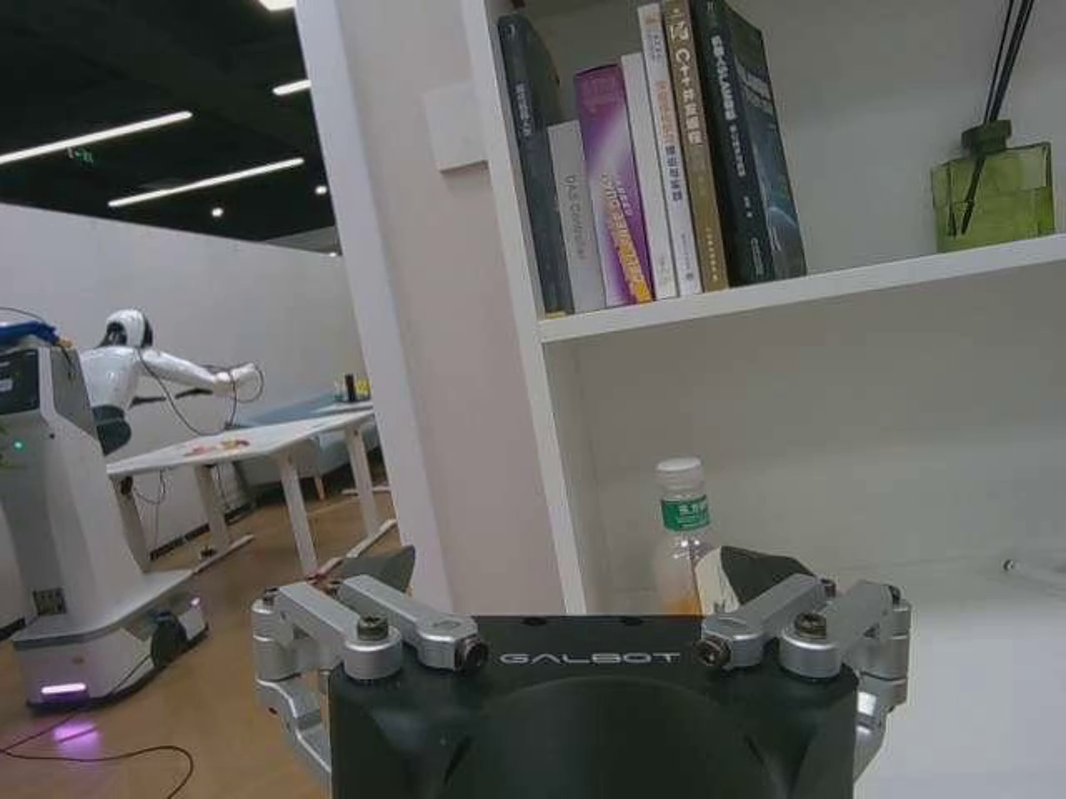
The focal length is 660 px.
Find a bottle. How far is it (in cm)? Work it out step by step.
Position in the image: (687, 545)
Endpoints: (665, 535), (712, 535)
Span in the image = 712 - 665 = 47 px
Real span ~ 4.1 cm
Distance from the camera = focal length * real span / span in the image = 660 * 4.1 / 47 = 57.6 cm
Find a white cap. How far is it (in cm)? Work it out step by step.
Position in the image: (678, 473)
Endpoints: (657, 474), (703, 474)
Span in the image = 703 - 657 = 46 px
Real span ~ 4.1 cm
Distance from the camera = focal length * real span / span in the image = 660 * 4.1 / 46 = 58.8 cm
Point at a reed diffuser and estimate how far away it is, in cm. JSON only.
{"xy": [993, 198], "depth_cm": 65.0}
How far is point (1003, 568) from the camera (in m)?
0.701
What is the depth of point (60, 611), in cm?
236.9
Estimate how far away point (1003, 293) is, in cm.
69.4
